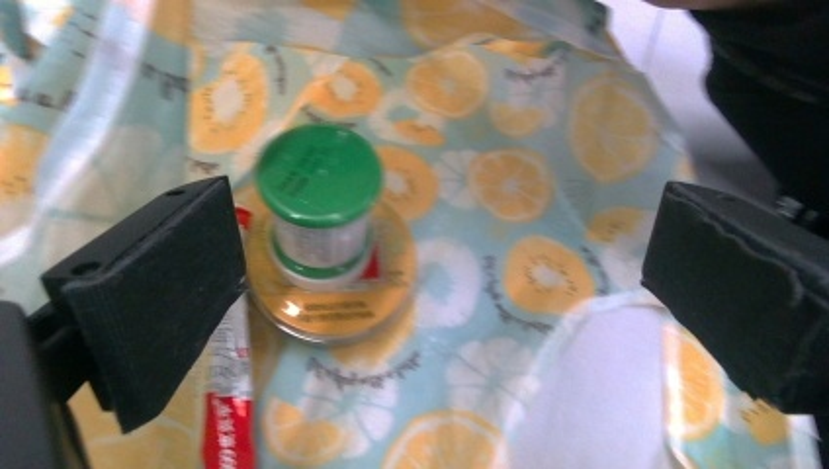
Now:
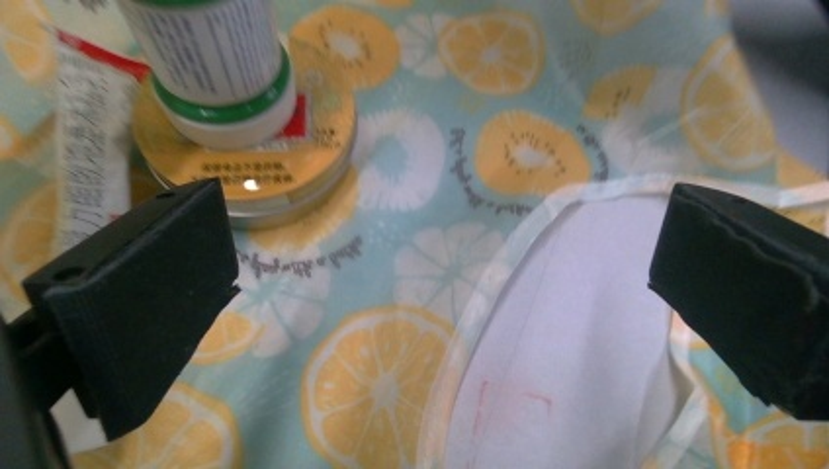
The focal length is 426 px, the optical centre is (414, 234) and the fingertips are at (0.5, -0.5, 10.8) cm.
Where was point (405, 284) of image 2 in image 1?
[457, 391]
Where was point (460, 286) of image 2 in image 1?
[501, 395]
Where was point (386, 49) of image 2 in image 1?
[426, 184]
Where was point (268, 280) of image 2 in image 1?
[349, 391]
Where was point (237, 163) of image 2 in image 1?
[331, 302]
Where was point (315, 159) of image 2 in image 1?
[388, 296]
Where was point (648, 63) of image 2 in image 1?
[635, 207]
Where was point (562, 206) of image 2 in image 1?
[575, 322]
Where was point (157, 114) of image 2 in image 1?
[269, 264]
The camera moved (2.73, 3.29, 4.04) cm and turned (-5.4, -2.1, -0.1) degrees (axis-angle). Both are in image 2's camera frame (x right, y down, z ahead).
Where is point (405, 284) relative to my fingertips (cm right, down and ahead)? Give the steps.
Same point in image 1: (457, 391)
Lens distortion: small
With the camera's turn undone = (457, 391) rotated by (5.4, 2.1, 0.1) degrees = (471, 347)
Shift in x = 471 - 405 = 66 px
Pixels from centre = 471 - 414 = 57 px
Depth = (focal length * move right - pixels from centre * move ahead) / shift = (426 * 2.73 - 57 * 4.04) / 66 = (1162.98 - 230.28) / 66 = 932.7 / 66 = 14.1 cm
Right of the camera = (x - centre x) * depth / focal length = (405 - 414) * 14.1 / 426 = -0.3 cm
Down from the camera = (y - centre y) * depth / focal length = (284 - 234) * 14.1 / 426 = 1.7 cm
From the fingertips = (right, down, depth) - fingertips = (-0.3, 1.7, 14.1) - (0.5, -0.5, 10.8) = (-0.8, 2.2, 3.3) cm
Is that point where the fingertips would close? no
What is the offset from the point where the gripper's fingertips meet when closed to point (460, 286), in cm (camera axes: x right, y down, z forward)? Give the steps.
Same point in image 1: (501, 395)
Lens distortion: small
With the camera's turn undone = (501, 395) rotated by (5.4, 2.1, 0.1) degrees = (514, 352)
Shift in y = 352 - 286 = 66 px
Pixels from centre = 352 - 234 = 118 px
Depth = (focal length * move down - pixels from centre * move ahead) / shift = (426 * 3.29 - 118 * 4.04) / 66 = (1401.54 - 476.72) / 66 = 924.82 / 66 = 14.0 cm
Right of the camera = (x - centre x) * depth / focal length = (460 - 414) * 14.0 / 426 = 1.5 cm
Down from the camera = (y - centre y) * depth / focal length = (286 - 234) * 14.0 / 426 = 1.7 cm
From the fingertips = (right, down, depth) - fingertips = (1.5, 1.7, 14.0) - (0.5, -0.5, 10.8) = (1.0, 2.2, 3.2) cm
Is that point where the fingertips would close? no
